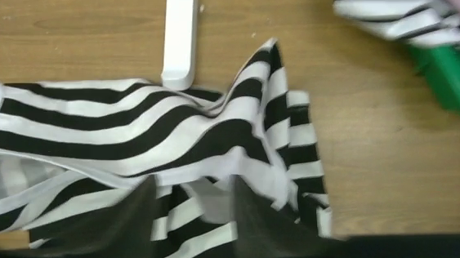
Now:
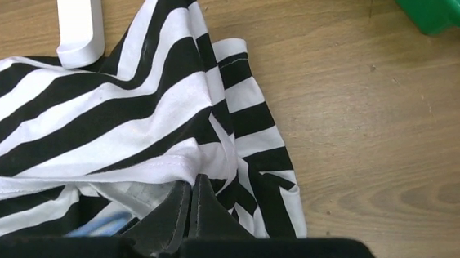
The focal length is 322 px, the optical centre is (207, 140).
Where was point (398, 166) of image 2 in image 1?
[405, 205]
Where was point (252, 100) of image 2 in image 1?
[308, 139]
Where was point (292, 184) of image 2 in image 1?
[327, 206]
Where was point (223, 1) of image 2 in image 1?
[293, 56]
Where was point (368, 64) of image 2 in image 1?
[396, 125]
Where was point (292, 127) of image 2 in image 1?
[330, 162]
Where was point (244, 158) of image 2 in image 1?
[294, 180]
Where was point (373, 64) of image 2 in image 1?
[400, 125]
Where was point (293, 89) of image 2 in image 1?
[336, 133]
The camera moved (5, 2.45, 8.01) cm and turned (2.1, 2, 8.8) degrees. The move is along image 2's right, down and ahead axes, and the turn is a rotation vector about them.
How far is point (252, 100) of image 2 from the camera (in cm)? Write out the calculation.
Match in image 1: (308, 139)
Lens distortion: small
Corrected for the turn = (308, 139) rotated by (-2.1, -2, -8.8) degrees = (295, 136)
Shift in x = 295 - 252 = 43 px
Pixels from centre = 295 - 207 = 88 px
Depth = (focal length * move right - pixels from centre * move ahead) / shift = (322 * 5 - 88 * 8.01) / 43 = (1610 - 704.88) / 43 = 905.12 / 43 = 21.0 cm
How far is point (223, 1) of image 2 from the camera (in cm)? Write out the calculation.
Match in image 1: (293, 56)
Lens distortion: small
Corrected for the turn = (293, 56) rotated by (-2.1, -2, -8.8) degrees = (268, 58)
Shift in y = 58 - 1 = 57 px
Pixels from centre = 58 - 140 = -82 px
Depth = (focal length * move down - pixels from centre * move ahead) / shift = (322 * 2.45 - (-82) * 8.01) / 57 = (788.9 - (-656.82)) / 57 = 1445.72 / 57 = 25.4 cm
